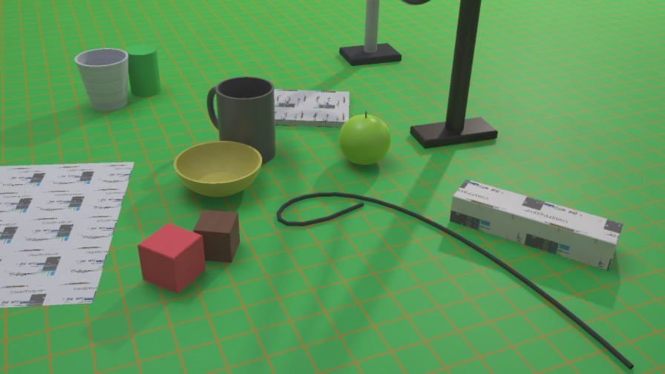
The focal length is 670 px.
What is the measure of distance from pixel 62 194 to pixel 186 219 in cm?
17.6

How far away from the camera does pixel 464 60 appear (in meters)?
0.949

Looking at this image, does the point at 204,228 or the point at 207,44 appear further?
the point at 207,44

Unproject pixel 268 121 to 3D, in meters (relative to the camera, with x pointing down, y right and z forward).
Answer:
(-0.090, -0.088, 0.916)

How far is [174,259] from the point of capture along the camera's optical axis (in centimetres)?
67.8

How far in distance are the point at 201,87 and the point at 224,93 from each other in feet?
0.799

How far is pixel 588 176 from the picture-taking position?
36.66 inches

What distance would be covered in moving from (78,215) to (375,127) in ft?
1.310

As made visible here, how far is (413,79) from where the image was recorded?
4.008ft

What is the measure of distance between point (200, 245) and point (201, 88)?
0.516 m

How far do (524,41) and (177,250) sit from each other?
3.271 feet

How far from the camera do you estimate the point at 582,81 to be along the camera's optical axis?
4.050 feet

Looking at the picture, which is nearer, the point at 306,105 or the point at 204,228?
the point at 204,228

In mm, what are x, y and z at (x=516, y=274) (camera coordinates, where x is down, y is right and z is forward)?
(97, 203, 734)

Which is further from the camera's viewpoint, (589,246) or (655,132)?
(655,132)

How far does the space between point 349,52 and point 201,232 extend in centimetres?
66.8

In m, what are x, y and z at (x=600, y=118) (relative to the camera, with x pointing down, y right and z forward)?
(-0.113, 0.440, 1.098)

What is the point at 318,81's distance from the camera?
3.953 feet

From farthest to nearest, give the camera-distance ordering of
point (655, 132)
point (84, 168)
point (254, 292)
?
1. point (655, 132)
2. point (84, 168)
3. point (254, 292)

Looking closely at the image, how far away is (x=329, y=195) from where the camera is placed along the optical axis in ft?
2.850

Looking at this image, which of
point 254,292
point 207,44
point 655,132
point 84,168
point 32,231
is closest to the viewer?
point 254,292

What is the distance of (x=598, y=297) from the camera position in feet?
2.335

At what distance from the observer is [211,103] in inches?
38.13
